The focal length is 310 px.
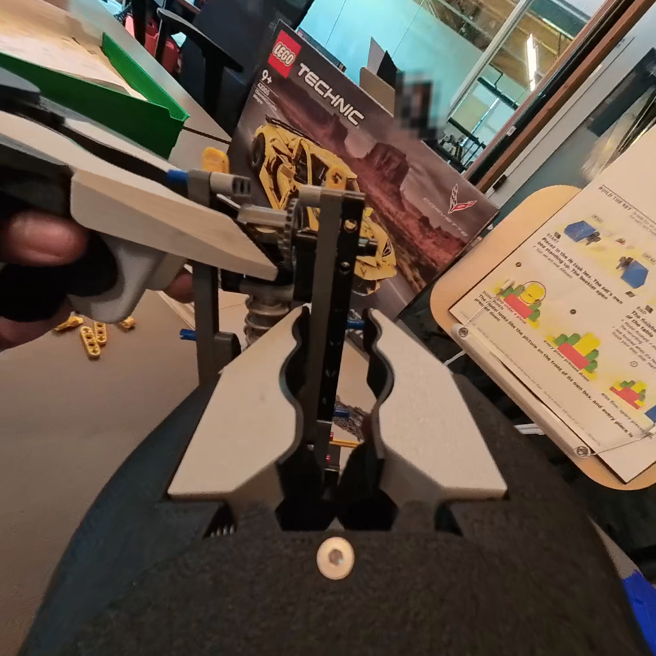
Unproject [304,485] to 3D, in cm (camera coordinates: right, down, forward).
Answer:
(-1.1, 7.8, 15.0)

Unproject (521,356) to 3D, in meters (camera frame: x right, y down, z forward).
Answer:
(0.247, 0.037, 0.382)

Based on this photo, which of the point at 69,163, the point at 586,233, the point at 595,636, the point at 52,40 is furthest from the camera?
the point at 52,40

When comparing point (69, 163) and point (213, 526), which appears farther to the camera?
point (69, 163)

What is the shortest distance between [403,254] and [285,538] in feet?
1.345

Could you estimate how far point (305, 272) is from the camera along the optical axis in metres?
0.131

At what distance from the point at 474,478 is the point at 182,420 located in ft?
0.230

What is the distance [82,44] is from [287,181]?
360 millimetres

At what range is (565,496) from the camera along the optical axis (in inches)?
2.29

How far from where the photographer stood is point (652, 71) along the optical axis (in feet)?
8.532

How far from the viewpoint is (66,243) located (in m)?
0.102

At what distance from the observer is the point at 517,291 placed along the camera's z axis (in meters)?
0.394

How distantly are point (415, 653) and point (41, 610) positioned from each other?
0.056 meters

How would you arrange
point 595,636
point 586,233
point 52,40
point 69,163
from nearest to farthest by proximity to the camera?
1. point 595,636
2. point 69,163
3. point 586,233
4. point 52,40

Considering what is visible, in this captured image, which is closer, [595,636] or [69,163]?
[595,636]

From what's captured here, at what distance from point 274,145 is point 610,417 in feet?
1.870

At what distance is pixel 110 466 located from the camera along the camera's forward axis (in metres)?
0.218

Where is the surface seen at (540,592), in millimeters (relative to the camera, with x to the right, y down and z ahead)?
(31, 39, 42)

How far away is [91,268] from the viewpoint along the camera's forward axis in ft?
0.377

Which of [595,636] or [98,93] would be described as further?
[98,93]

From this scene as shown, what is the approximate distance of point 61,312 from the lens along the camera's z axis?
157 mm

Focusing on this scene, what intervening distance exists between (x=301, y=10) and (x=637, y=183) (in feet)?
4.070

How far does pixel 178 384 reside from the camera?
28.8 cm
